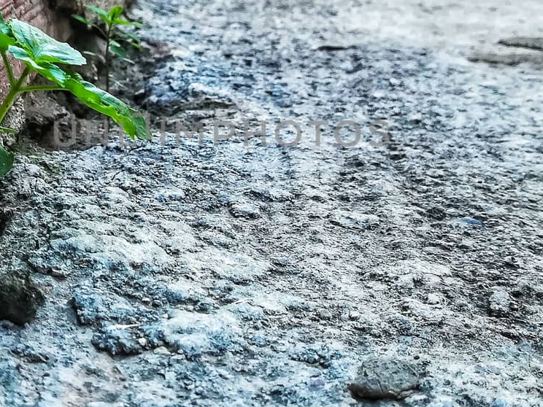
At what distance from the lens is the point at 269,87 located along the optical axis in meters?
1.48

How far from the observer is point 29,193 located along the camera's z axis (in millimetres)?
929

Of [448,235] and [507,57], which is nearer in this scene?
[448,235]

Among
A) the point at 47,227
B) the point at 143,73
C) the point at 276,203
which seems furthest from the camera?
the point at 143,73

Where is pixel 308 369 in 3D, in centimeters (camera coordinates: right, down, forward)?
(3, 14, 72)

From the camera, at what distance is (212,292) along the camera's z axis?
82cm

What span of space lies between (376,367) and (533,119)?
0.74m

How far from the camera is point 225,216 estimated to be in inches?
38.7

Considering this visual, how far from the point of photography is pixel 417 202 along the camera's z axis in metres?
1.06

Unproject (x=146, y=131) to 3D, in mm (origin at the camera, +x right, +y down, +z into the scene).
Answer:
(-156, -90, 1018)

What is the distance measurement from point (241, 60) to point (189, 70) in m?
0.15

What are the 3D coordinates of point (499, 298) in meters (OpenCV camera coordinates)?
(0.23, 0.09, 0.86)

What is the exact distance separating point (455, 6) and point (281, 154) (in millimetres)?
1232

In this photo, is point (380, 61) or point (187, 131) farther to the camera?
point (380, 61)

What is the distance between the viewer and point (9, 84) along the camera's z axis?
1046 millimetres

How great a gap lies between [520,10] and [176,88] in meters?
1.16

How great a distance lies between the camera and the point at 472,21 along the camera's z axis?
202 centimetres

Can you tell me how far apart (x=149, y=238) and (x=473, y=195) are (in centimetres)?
43

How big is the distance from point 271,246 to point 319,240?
0.06m

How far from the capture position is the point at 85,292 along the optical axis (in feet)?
2.55

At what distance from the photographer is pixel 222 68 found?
5.12ft

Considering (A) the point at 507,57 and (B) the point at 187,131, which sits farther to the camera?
(A) the point at 507,57

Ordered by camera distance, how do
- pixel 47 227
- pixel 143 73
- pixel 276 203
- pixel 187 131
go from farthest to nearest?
pixel 143 73, pixel 187 131, pixel 276 203, pixel 47 227
